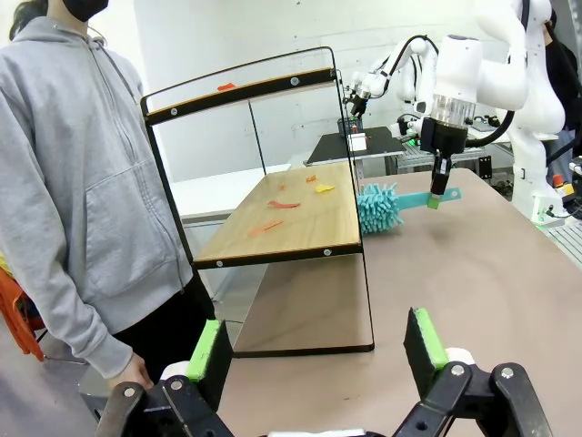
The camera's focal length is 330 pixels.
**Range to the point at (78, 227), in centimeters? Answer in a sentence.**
Looking through the camera, the point at (78, 227) is about 44.0 centimeters away.

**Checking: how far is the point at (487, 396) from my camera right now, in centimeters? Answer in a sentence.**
The range from the camera to the point at (487, 396) is 8.0 centimeters.

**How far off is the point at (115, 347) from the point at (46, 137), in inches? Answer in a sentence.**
The estimated distance from the point at (115, 347) to the point at (46, 137) is 13.2 inches.

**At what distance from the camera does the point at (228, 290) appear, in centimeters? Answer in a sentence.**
The camera is separated from the point at (228, 290) by 206.6 centimeters.

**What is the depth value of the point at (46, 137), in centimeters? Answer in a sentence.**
Relative to the camera, the point at (46, 137) sits at a depth of 37.8 centimeters.

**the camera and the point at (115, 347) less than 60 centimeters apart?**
yes

